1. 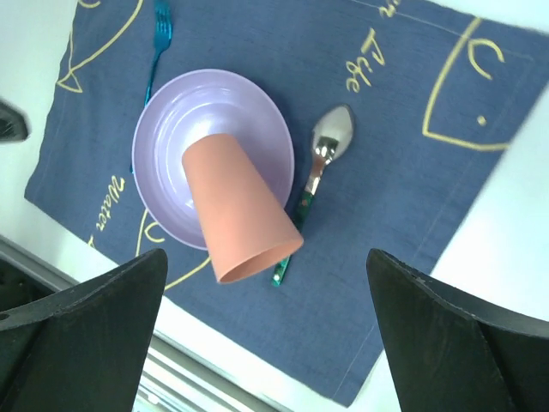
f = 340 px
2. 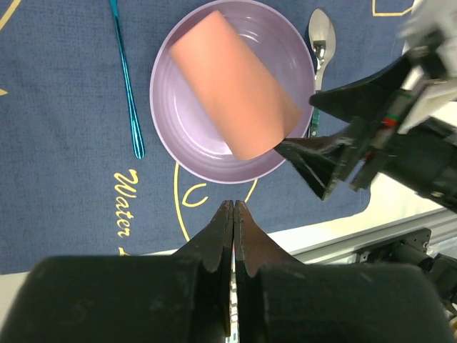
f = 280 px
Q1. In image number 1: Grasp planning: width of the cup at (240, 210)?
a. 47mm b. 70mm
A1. b

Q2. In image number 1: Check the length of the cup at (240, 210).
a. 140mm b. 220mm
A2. a

